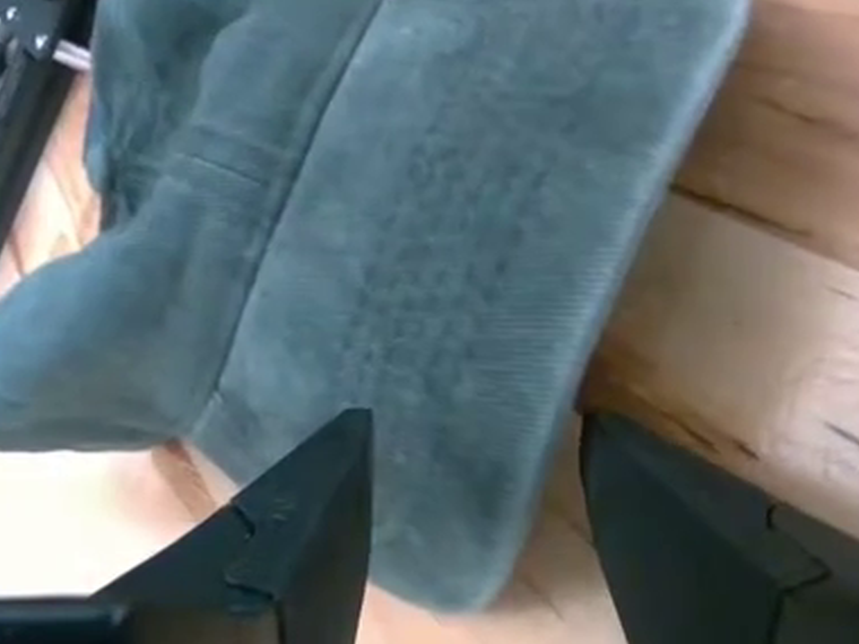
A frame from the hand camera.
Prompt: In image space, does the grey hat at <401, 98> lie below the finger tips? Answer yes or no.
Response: no

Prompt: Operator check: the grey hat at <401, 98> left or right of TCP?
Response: left

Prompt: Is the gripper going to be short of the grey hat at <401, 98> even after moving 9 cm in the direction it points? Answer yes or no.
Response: no

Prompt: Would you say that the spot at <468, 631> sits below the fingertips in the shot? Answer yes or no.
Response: yes

